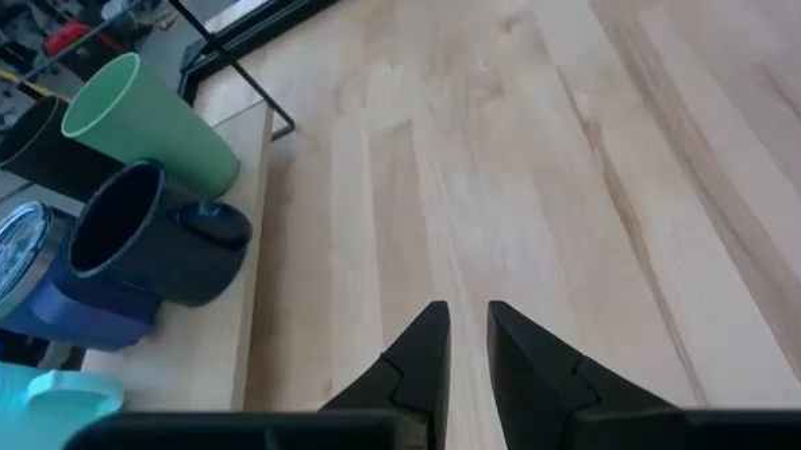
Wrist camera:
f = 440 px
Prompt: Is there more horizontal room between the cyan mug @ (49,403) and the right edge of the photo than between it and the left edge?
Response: yes

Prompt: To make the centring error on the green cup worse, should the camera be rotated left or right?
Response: right

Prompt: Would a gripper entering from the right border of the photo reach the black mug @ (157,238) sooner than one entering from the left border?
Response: no

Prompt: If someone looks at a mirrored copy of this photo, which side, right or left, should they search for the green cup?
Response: right

